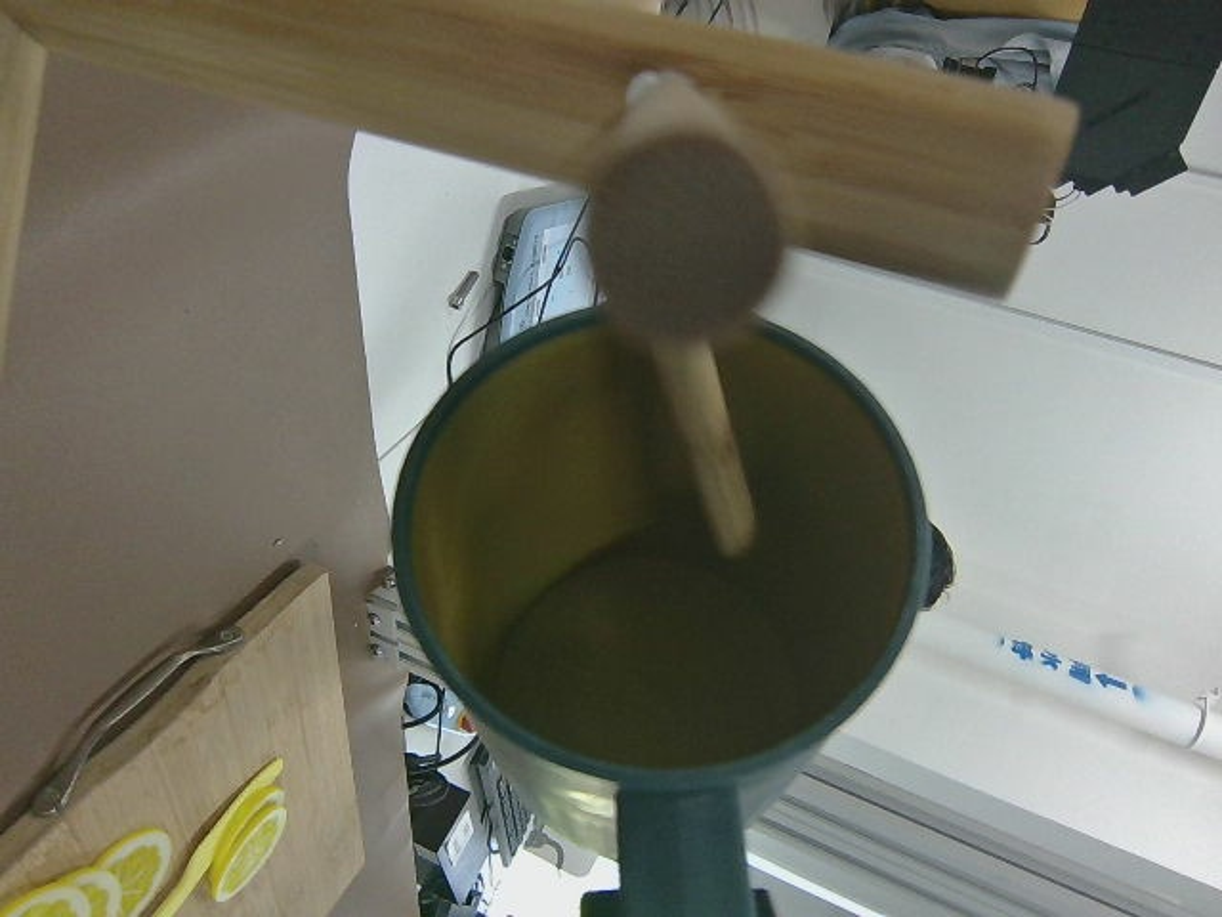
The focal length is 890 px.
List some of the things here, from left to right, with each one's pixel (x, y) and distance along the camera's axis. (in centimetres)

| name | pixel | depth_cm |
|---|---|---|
| lemon slice | [140, 862] | 42.9 |
| wooden cutting board | [174, 768] | 43.6 |
| lemon slice | [243, 814] | 49.5 |
| lemon slice | [256, 841] | 51.4 |
| grey electronic device | [531, 243] | 83.2 |
| white pipe | [1192, 725] | 229.8 |

